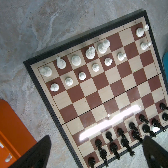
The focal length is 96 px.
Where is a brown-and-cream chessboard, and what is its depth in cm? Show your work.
Location: (109, 88)
Edges: (84, 36), (131, 148)
Size in pixels = √((131 − 84)² + (148 − 36)²) = 121 px
Actual size ≈ 28.4 cm
Depth = focal length × actual size ÷ size in pixels = 96 × 28.4 ÷ 121 = 22.5 cm
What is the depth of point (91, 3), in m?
0.215
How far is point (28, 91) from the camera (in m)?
0.212
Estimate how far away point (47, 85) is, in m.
0.202
